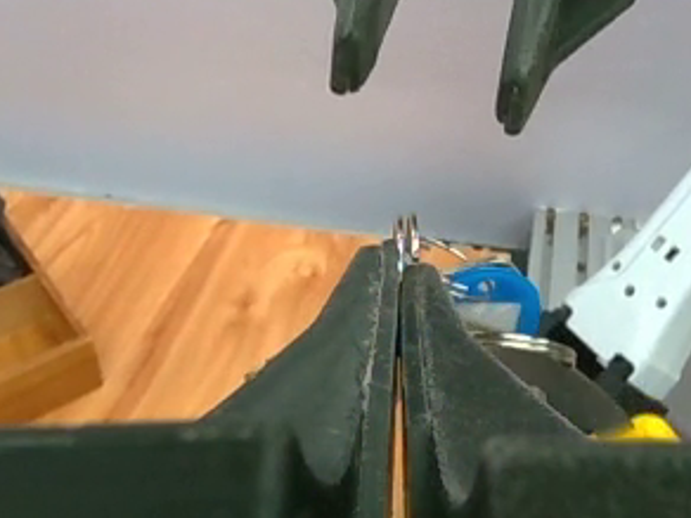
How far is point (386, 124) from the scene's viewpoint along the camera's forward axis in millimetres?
817

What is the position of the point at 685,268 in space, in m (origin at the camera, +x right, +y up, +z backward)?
(0.176, -0.005, -0.472)

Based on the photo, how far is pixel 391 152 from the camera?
32.83 inches

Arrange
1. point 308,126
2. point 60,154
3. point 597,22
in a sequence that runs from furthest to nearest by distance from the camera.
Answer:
point 60,154, point 308,126, point 597,22

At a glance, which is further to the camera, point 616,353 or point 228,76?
point 228,76

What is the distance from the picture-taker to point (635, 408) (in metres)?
0.480

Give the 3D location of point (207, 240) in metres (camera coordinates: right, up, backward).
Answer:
(-0.120, 0.018, -0.817)

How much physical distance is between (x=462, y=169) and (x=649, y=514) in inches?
31.77

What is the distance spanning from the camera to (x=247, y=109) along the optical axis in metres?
0.838

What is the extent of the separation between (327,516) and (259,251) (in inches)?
29.87

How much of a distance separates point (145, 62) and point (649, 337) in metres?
0.535

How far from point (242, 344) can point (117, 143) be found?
0.285 metres

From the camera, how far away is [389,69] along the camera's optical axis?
78.3 centimetres

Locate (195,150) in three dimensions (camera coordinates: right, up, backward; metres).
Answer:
(-0.141, 0.104, -0.878)

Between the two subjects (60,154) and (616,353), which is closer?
(616,353)

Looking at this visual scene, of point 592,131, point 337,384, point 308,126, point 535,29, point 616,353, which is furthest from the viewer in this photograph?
point 308,126

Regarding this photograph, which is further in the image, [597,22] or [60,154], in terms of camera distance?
[60,154]

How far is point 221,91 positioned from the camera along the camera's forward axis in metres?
0.830

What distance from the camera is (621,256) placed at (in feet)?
1.652

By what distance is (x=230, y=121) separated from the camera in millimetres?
849

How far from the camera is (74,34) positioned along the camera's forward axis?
826 millimetres

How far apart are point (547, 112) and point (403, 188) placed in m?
0.155

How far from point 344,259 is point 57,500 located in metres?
0.758
